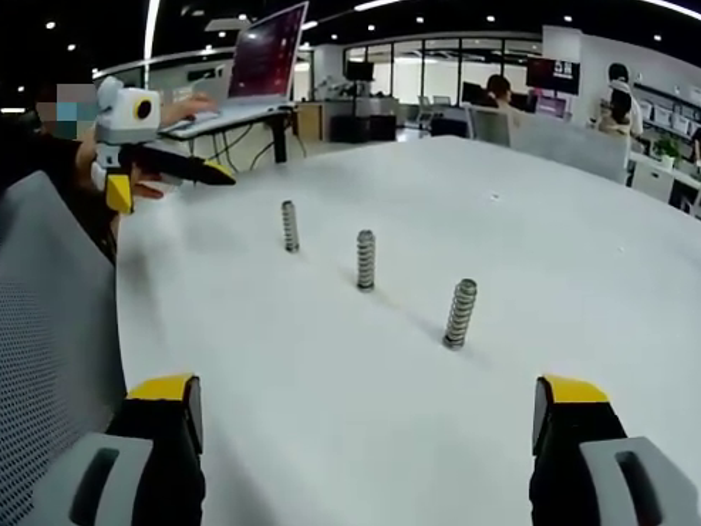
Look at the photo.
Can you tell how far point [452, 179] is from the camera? 0.591 meters.
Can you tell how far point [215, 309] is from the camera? 0.256 meters.
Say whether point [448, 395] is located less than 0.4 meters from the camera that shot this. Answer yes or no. Yes.
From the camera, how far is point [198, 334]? 0.228 meters.
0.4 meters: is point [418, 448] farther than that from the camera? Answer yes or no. No.
